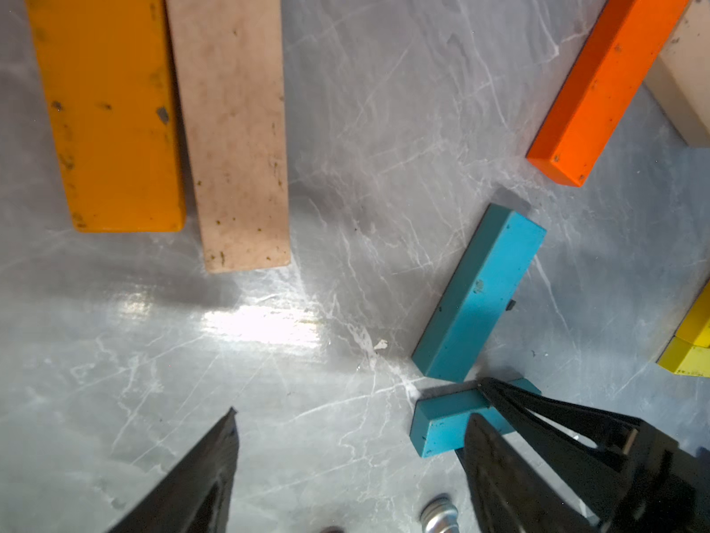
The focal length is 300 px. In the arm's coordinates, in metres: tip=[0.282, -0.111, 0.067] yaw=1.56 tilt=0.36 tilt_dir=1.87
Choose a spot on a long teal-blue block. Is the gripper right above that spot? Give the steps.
Long teal-blue block: pixel (506, 239)
Where the gripper would land: (315, 334)
Offset right in the image ≈ 0.092 m
Offset up in the image ≈ 0.039 m
Image right, in the arm's axes = (cos(yaw), sin(yaw)) = (cos(1.56), sin(1.56)) = (0.011, 1.000)
Image up, in the arm's axes = (-sin(yaw), cos(yaw)) = (-1.000, 0.011)
Move = offset right * image right + offset up * image up = 0.092 * (0.011, 1.000) + 0.039 * (-1.000, 0.011) = (-0.038, 0.092) m
Goal = tip + move = (0.282, -0.111) + (-0.038, 0.092) = (0.244, -0.019) m
Length of the move = sqrt((-0.038)^2 + 0.092^2) = 0.100 m
Lined up (within 0.02 m)? 0.100 >= 0.02, so no
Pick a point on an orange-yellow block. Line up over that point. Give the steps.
Orange-yellow block: pixel (101, 43)
Where the gripper would land: (315, 334)
Offset right in the image ≈ -0.053 m
Offset up in the image ≈ 0.102 m
Image right, in the arm's axes = (cos(yaw), sin(yaw)) = (cos(1.56), sin(1.56)) = (0.011, 1.000)
Image up, in the arm's axes = (-sin(yaw), cos(yaw)) = (-1.000, 0.011)
Move = offset right * image right + offset up * image up = -0.053 * (0.011, 1.000) + 0.102 * (-1.000, 0.011) = (-0.103, -0.052) m
Goal = tip + move = (0.282, -0.111) + (-0.103, -0.052) = (0.179, -0.163) m
Length of the move = sqrt((-0.103)^2 + (-0.052)^2) = 0.115 m
Lined up already (within 0.02 m)? 0.115 >= 0.02, so no
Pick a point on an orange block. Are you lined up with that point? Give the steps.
Orange block: pixel (634, 26)
Where the gripper would land: (315, 334)
Offset right in the image ≈ 0.140 m
Offset up in the image ≈ 0.123 m
Image right, in the arm's axes = (cos(yaw), sin(yaw)) = (cos(1.56), sin(1.56)) = (0.011, 1.000)
Image up, in the arm's axes = (-sin(yaw), cos(yaw)) = (-1.000, 0.011)
Move = offset right * image right + offset up * image up = 0.140 * (0.011, 1.000) + 0.123 * (-1.000, 0.011) = (-0.121, 0.141) m
Goal = tip + move = (0.282, -0.111) + (-0.121, 0.141) = (0.161, 0.030) m
Length of the move = sqrt((-0.121)^2 + 0.141^2) = 0.186 m
Lined up (within 0.02 m)? 0.186 >= 0.02, so no
